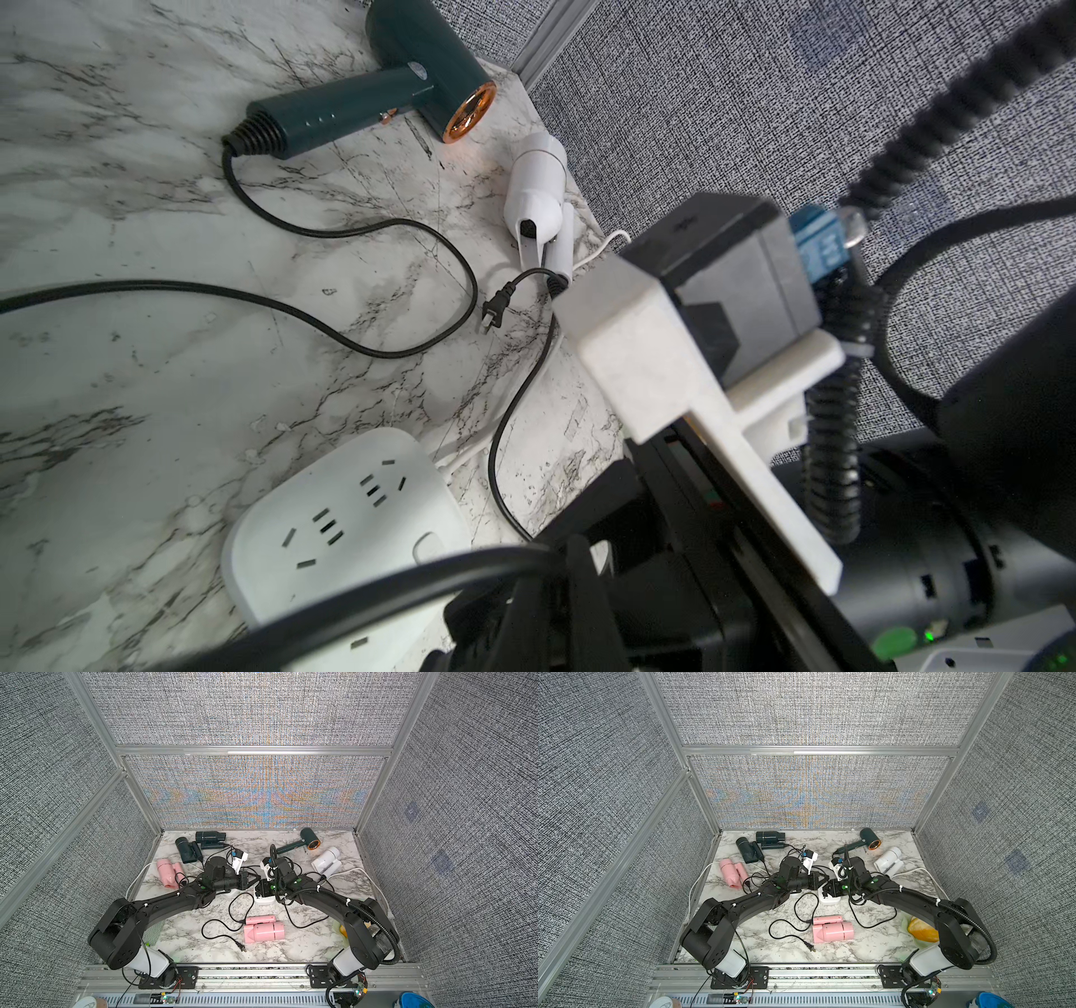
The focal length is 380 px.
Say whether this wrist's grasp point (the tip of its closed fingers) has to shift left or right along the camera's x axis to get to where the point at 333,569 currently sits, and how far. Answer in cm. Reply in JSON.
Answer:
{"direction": "left", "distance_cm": 9.9}

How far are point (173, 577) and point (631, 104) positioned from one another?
66.6 centimetres

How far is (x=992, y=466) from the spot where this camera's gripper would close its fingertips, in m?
0.116

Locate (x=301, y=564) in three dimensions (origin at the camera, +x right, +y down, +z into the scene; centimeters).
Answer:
(-10.9, 9.1, 16.4)

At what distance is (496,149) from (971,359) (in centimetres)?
64.6

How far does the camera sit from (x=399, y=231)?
1.011 ft

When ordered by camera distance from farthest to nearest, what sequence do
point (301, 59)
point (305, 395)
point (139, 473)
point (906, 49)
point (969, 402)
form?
point (906, 49) → point (301, 59) → point (305, 395) → point (139, 473) → point (969, 402)

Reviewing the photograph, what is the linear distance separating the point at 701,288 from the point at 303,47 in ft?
1.320

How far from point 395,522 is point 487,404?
12.0 cm

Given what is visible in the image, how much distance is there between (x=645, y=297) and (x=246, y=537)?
0.188 meters

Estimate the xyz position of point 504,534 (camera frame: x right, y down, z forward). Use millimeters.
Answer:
(-33, 130, 273)

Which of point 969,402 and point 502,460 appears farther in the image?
point 502,460

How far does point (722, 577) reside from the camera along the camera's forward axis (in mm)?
86

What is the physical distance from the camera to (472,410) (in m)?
0.293

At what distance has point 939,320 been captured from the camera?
0.478m

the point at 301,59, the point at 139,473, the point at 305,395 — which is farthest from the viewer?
the point at 301,59

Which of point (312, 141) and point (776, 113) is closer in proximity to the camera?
point (312, 141)

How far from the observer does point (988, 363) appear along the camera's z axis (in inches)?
3.87

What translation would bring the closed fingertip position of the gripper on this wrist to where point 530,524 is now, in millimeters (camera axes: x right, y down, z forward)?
(-15, 82, 197)

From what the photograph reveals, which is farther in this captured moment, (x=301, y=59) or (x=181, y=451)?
(x=301, y=59)

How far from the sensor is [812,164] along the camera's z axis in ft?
1.609

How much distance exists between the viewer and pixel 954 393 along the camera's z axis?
0.108 m

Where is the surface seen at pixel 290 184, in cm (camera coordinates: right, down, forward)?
(-17.7, -10.1, 25.7)

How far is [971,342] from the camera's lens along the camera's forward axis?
0.470 m

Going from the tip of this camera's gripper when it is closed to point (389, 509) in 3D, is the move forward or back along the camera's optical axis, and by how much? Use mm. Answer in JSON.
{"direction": "forward", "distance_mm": 102}

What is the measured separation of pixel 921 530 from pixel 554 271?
346 mm

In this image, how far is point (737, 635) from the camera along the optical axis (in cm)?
7.9
